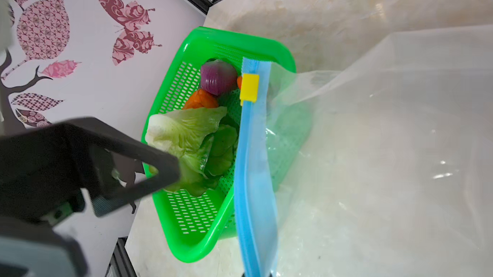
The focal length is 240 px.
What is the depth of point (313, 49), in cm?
35.6
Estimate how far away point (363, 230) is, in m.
0.23
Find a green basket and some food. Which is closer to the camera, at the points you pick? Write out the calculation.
Green basket: at (198, 219), depth: about 35.7 cm
Food: at (217, 72), depth: about 42.2 cm
Comparison: 35.7 < 42.2
Closer: green basket
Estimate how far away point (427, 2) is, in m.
0.25
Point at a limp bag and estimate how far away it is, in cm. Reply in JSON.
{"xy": [427, 188], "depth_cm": 20.8}
